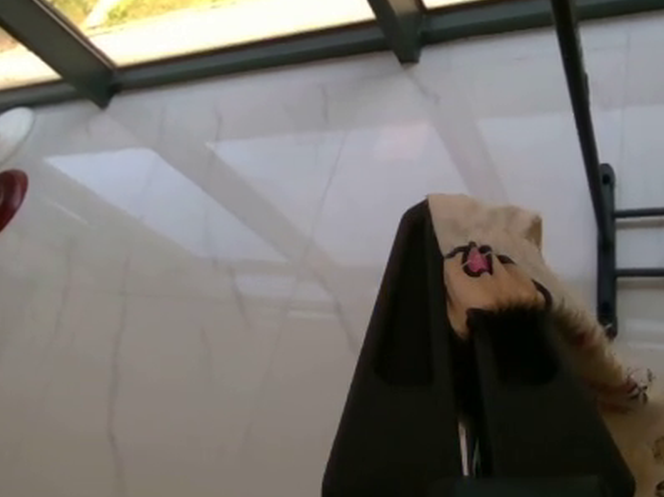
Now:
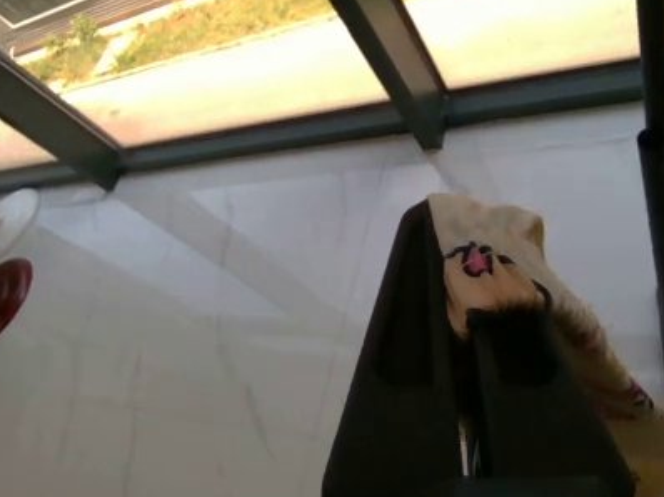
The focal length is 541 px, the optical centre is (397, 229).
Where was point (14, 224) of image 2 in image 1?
[9, 139]
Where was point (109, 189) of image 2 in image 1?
[102, 106]
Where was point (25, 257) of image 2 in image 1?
[21, 169]
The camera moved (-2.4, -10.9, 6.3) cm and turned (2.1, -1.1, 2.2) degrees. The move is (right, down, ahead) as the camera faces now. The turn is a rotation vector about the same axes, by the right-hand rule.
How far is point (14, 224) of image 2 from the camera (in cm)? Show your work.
Same point in image 1: (9, 139)
Lens distortion: small
Without the rotation = (9, 139) rotated by (-2.1, 1.1, -2.2) degrees = (24, 175)
Disparity in y = 175 - 224 = -49 px
Pixels from centre = 175 - 229 = -54 px
Depth = (focal length * move down - pixels from centre * move ahead) / disparity = (541 * (-10.9) - (-54) * 6.3) / (-49) = (-5896.9 - (-340.2)) / (-49) = -5556.7 / (-49) = 113.4 cm
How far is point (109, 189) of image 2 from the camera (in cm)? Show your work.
Same point in image 1: (102, 106)
Lens distortion: small
Without the rotation = (102, 106) rotated by (-2.1, 1.1, -2.2) degrees = (113, 139)
Disparity in y = 139 - 189 = -50 px
Pixels from centre = 139 - 229 = -90 px
Depth = (focal length * move down - pixels from centre * move ahead) / disparity = (541 * (-10.9) - (-90) * 6.3) / (-50) = (-5896.9 - (-567)) / (-50) = -5329.9 / (-50) = 106.6 cm
